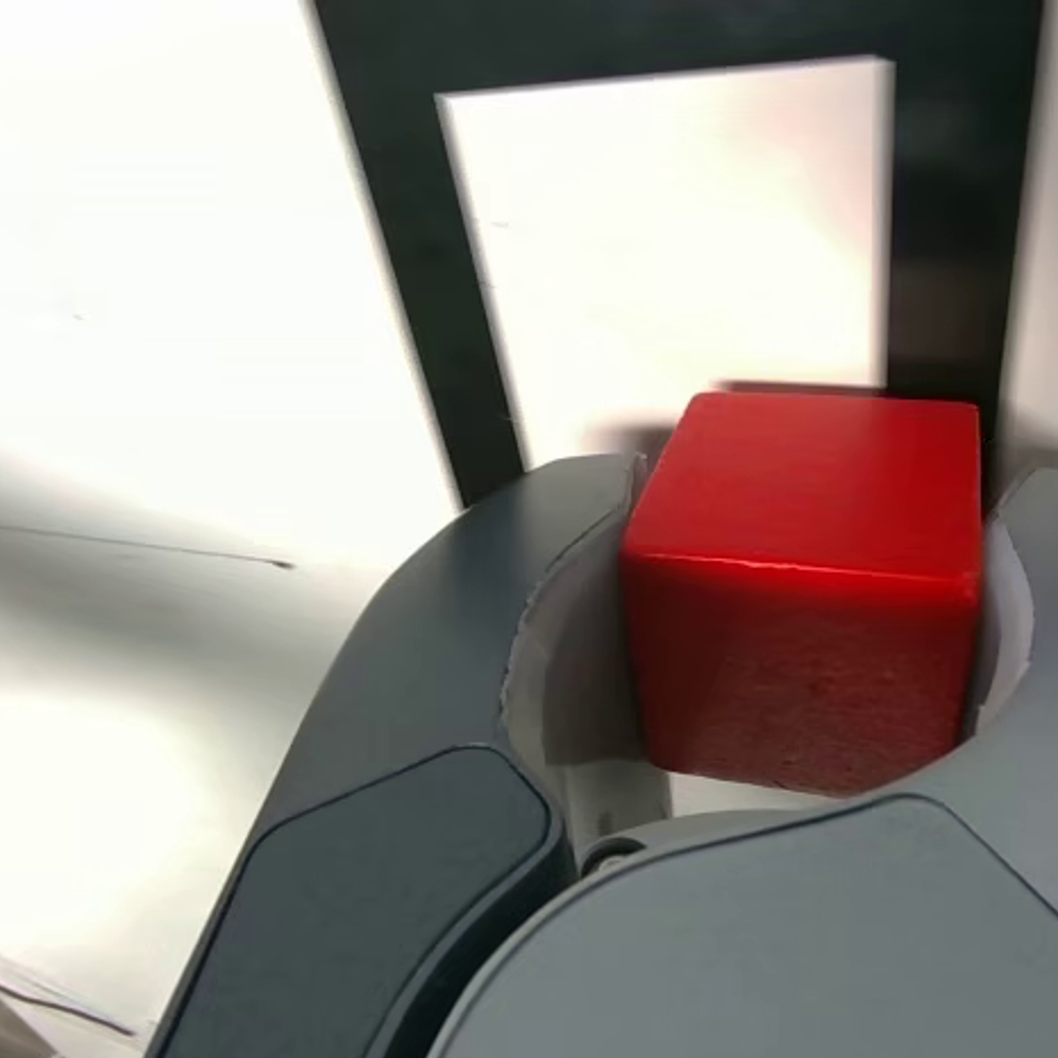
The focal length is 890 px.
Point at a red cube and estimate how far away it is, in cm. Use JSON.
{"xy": [804, 593], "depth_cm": 9.8}
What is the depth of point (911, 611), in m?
0.095
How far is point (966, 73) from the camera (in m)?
0.104
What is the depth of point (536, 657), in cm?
8.7
